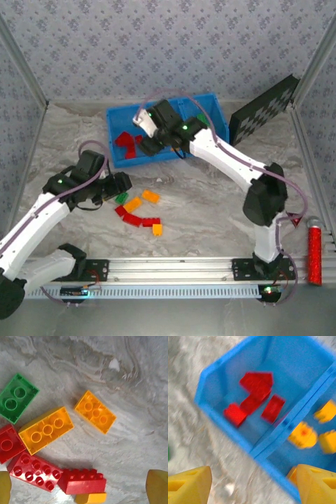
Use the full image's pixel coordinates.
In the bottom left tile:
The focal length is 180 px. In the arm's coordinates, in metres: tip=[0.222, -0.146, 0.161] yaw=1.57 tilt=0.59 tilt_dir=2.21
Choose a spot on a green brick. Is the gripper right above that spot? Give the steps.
Green brick: pixel (14, 398)
Spot straight below the gripper: (23, 432)
Error right in the image ≈ -0.008 m
Error up in the image ≈ 0.039 m
Image right, in the arm's axes = (cos(yaw), sin(yaw)) = (cos(1.57), sin(1.57)) = (0.001, 1.000)
Image up, in the arm's axes = (-sin(yaw), cos(yaw)) = (-1.000, 0.001)
Move = error right · image right + error up · image up = -0.008 · (0.001, 1.000) + 0.039 · (-1.000, 0.001) = (-0.039, -0.008) m
New position = tip + move = (0.222, -0.146) + (-0.039, -0.008) = (0.183, -0.154) m
Length of the move = √((-0.039)² + (-0.008)²) = 0.040 m
Lined up (within 0.02 m)? 0.040 ≥ 0.02, so no
